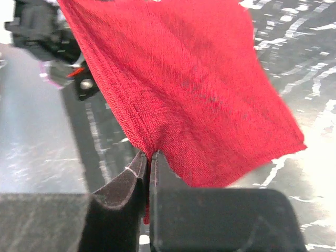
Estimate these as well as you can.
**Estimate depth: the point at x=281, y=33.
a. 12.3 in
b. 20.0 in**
a

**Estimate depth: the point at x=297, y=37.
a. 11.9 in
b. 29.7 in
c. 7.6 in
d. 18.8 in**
a

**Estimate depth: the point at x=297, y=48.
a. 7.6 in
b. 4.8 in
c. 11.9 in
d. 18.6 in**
c

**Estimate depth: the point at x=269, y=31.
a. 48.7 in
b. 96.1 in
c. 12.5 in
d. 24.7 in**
c

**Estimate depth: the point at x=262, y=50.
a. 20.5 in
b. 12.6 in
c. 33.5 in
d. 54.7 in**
b

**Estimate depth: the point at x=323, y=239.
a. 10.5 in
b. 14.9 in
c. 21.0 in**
a

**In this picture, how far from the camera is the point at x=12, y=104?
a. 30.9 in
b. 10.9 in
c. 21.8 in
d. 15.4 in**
c

